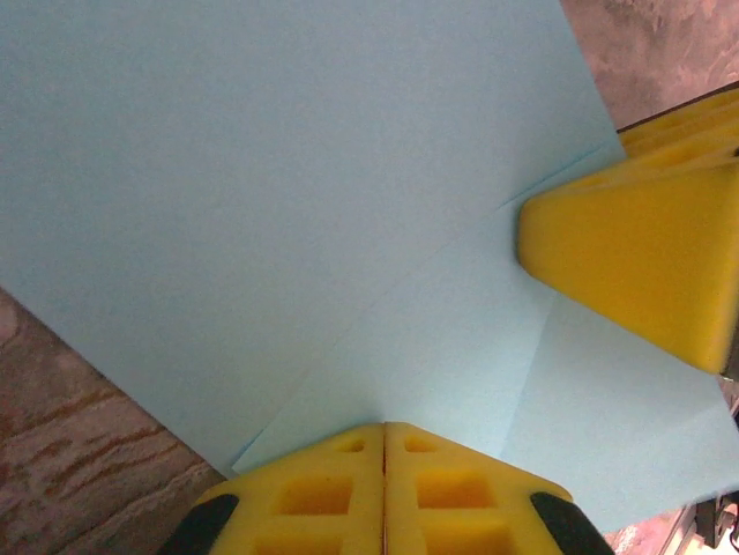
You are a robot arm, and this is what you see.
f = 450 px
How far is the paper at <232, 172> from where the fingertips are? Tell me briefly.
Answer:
Close to 6.2 centimeters.
